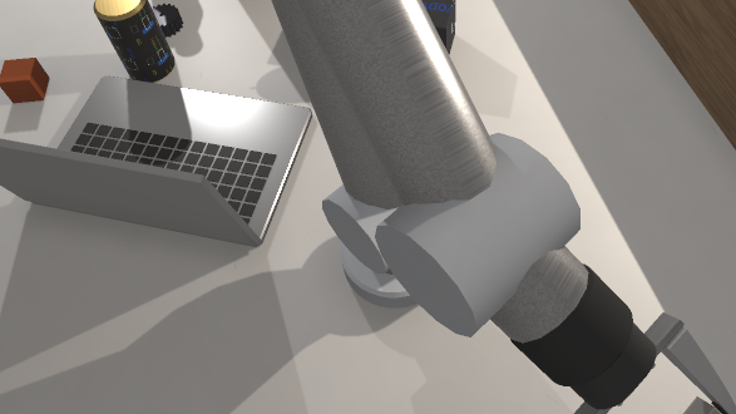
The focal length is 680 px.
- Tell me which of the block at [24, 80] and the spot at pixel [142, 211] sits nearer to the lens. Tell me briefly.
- The spot at pixel [142, 211].
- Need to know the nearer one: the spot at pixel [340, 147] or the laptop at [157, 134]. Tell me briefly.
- Going with the spot at pixel [340, 147].
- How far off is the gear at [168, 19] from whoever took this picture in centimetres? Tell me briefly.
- Depth: 99.1 cm.
